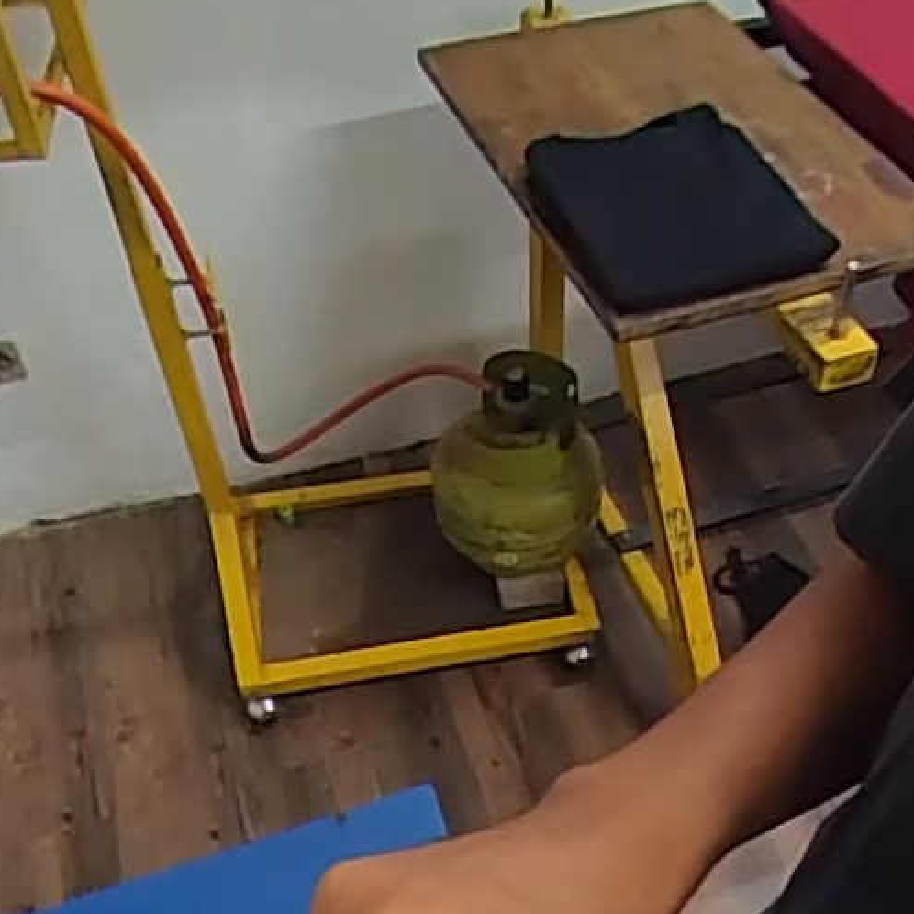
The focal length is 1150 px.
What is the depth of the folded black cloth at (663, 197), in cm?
114.9
